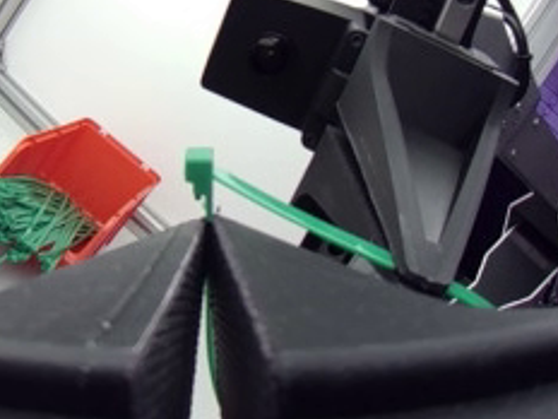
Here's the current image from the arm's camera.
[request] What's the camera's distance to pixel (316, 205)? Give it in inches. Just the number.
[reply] 6.7
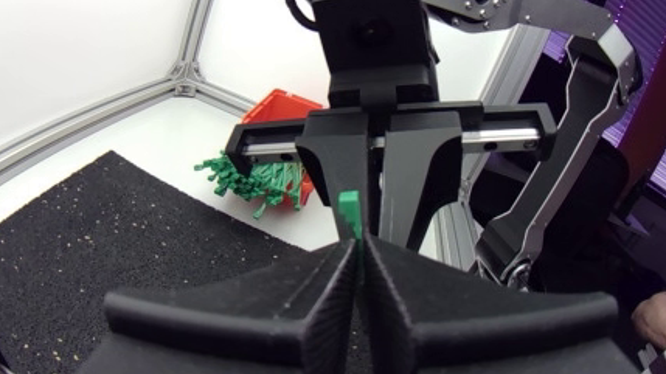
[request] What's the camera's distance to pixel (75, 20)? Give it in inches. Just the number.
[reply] 16.6
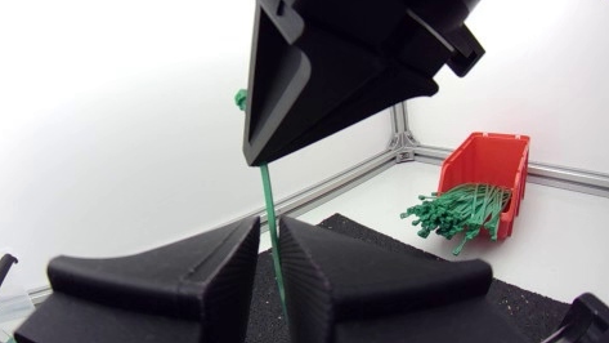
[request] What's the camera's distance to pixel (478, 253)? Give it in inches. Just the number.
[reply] 15.9
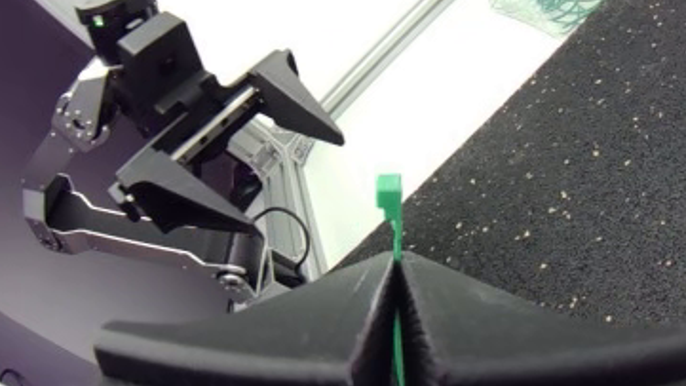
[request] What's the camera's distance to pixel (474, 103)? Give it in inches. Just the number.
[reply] 21.5
